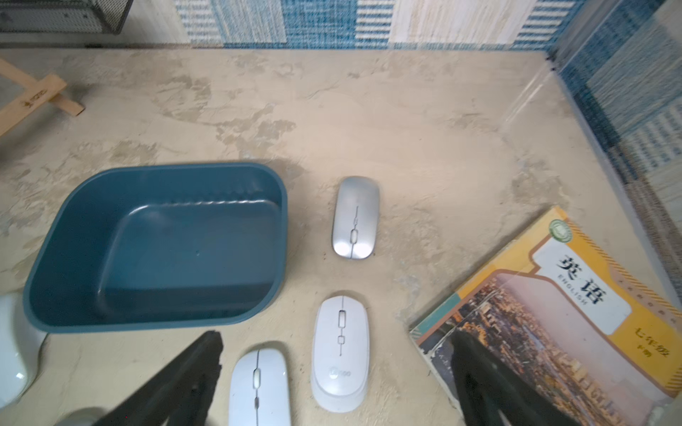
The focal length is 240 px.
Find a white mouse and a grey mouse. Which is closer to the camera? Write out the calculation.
White mouse: pixel (339, 375), depth ~ 22.9 cm
Grey mouse: pixel (356, 215), depth ~ 30.4 cm
Depths: 22.9 < 30.4
Closer to the camera: white mouse
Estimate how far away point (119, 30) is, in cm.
37.3
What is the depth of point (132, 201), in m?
0.319
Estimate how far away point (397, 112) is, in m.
0.409
